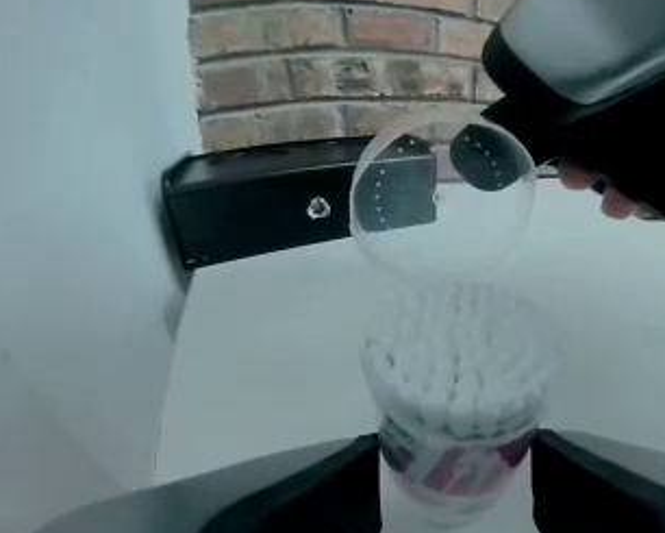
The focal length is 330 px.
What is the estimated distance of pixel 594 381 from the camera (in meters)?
0.133

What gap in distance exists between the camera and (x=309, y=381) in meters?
0.173

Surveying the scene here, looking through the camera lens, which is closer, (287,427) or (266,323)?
(287,427)

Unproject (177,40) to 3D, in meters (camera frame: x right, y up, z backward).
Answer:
(-0.179, 0.233, -0.322)

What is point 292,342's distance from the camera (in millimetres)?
202

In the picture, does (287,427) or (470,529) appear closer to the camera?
(470,529)

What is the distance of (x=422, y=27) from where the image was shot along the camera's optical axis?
0.360 meters

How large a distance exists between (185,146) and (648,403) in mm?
465

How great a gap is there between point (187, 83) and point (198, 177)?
15.0cm

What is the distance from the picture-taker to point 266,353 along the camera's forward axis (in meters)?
0.196

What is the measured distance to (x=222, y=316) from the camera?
0.233 m

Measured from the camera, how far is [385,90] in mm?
393

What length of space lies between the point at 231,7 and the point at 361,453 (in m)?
0.434

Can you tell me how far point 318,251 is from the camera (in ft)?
0.979

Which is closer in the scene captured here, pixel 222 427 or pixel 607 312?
pixel 222 427

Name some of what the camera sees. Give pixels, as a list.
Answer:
- clear lid [433, 205]
- cotton swab container [453, 377]

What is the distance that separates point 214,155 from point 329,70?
16.4cm

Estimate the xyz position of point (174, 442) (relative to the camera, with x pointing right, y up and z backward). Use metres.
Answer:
(-0.079, -0.081, -0.150)
